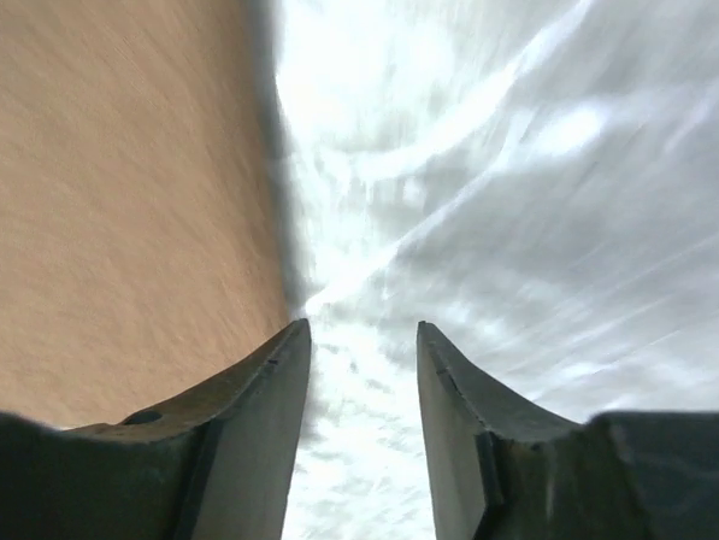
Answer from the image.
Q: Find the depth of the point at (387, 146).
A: It's roughly 15.4 cm from the lens.
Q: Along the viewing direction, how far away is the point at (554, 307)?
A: The depth is 17.7 cm.
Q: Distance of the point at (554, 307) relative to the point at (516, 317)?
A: Looks like 1.5 cm.
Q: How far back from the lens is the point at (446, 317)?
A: The depth is 18.9 cm.
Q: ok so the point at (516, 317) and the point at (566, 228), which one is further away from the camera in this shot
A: the point at (516, 317)
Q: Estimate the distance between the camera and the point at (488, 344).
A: Estimated at 19.3 cm.
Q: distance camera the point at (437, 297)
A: Estimated at 18.4 cm.
